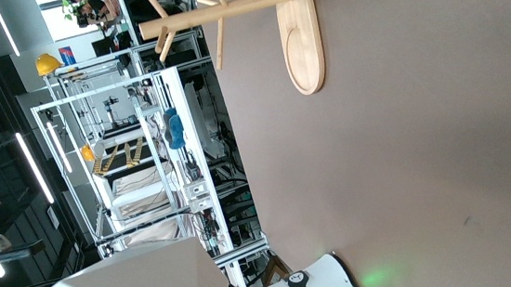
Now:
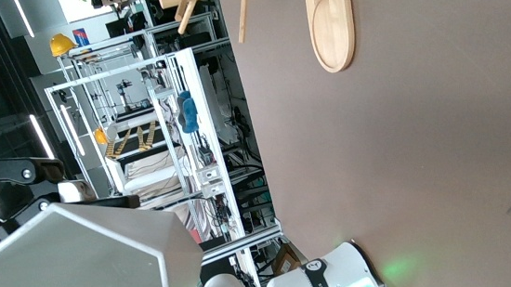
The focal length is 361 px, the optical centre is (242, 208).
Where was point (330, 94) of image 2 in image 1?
[305, 114]
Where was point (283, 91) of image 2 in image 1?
[263, 110]
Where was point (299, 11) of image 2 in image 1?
[274, 37]
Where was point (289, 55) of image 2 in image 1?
[267, 77]
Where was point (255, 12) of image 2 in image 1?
[234, 36]
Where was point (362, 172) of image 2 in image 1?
[338, 187]
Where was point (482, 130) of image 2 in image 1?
[438, 150]
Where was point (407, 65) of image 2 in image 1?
[371, 90]
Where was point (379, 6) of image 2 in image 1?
[344, 37]
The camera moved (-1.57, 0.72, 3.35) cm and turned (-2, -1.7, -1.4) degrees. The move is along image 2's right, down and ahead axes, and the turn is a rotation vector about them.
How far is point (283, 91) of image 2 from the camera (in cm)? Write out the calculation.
Same point in image 1: (263, 110)
Lens distortion: small
Corrected for the turn = (263, 110) rotated by (2, 1.7, 1.4) degrees = (277, 97)
Parallax in x = 277 - 283 = -6 px, too small to triangulate
Estimated depth ≈ 104.1 cm
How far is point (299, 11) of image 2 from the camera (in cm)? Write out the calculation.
Same point in image 1: (274, 37)
Lens distortion: small
Corrected for the turn = (274, 37) rotated by (2, 1.7, 1.4) degrees = (290, 22)
Parallax in y = 22 - 11 = 11 px
Pixels from centre = 22 - 208 = -186 px
Depth = (focal length * move down - pixels from centre * move ahead) / parallax = (361 * 0.72 - (-186) * 3.35) / 11 = (259.92 - (-623.1)) / 11 = 883.02 / 11 = 80.3 cm
